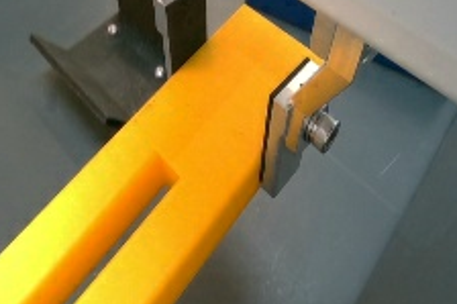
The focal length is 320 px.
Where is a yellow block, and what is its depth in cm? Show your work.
Location: (200, 135)
Opposite edges: (80, 175), (199, 265)
Size in pixels = √((199 − 80)² + (265 − 175)²) = 149 px
Real size ≈ 5.9 cm
Distance from the camera = focal length × real size / size in pixels = 320 × 5.9 / 149 = 12.7 cm
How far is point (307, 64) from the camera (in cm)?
11.9
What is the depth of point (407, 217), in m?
0.24
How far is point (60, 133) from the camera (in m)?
0.29
